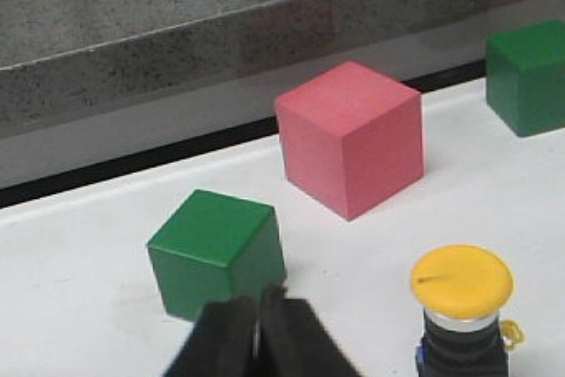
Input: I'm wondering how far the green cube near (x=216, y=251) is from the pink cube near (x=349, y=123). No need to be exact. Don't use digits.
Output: One hundred nine millimetres
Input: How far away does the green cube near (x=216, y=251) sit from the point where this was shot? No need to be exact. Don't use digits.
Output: Three hundred ninety-one millimetres
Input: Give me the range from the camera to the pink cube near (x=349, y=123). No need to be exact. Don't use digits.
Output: Four hundred forty-four millimetres
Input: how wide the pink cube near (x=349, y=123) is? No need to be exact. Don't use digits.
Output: Ninety-two millimetres
